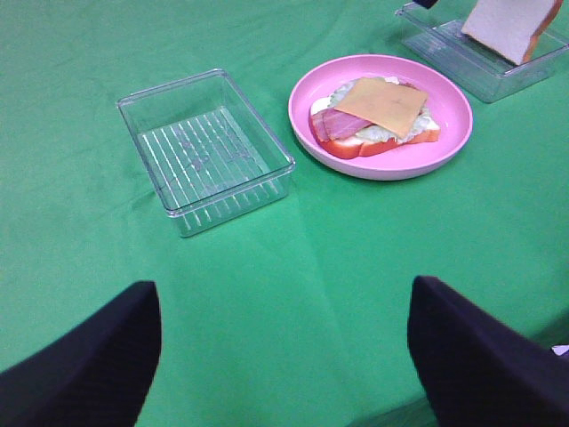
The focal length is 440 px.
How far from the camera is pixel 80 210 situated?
45.9cm

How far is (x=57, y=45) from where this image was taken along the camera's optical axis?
66.8 centimetres

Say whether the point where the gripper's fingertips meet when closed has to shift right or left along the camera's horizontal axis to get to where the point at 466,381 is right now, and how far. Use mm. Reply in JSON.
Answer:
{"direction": "right", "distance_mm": 37}

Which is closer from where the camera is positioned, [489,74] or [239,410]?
[239,410]

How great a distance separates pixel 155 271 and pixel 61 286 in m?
0.08

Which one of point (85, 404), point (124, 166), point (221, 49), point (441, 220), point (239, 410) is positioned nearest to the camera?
point (85, 404)

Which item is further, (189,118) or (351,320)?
(189,118)

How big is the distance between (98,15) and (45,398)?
2.570 feet

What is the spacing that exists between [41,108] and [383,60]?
44.7 cm

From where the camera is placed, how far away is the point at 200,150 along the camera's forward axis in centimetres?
51.3

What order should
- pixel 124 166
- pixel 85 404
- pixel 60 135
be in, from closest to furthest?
pixel 85 404 < pixel 124 166 < pixel 60 135

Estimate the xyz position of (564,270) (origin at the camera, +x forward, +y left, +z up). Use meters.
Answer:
(0.405, -0.258, -0.070)

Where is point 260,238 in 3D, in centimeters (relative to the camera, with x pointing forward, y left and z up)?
(43.2, 2.2, -4.4)

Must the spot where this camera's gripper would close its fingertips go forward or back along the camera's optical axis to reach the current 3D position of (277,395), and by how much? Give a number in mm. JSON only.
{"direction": "forward", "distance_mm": 217}

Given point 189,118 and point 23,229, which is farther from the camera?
point 189,118

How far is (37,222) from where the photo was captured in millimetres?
449

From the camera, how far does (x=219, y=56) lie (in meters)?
0.64

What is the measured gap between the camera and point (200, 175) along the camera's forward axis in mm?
487

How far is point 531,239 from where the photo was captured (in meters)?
0.43

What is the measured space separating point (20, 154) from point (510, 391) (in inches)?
22.23

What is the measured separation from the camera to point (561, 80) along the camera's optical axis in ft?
1.94

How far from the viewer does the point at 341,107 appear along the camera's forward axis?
0.51 meters

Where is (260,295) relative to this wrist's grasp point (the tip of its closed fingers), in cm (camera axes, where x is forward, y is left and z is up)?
(27.1, 2.0, -5.9)

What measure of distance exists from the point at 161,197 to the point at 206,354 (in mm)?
147

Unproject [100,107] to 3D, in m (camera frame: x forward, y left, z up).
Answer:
(0.570, 0.235, 0.112)

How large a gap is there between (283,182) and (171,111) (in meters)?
0.18

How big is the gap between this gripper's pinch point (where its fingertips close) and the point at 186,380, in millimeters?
264
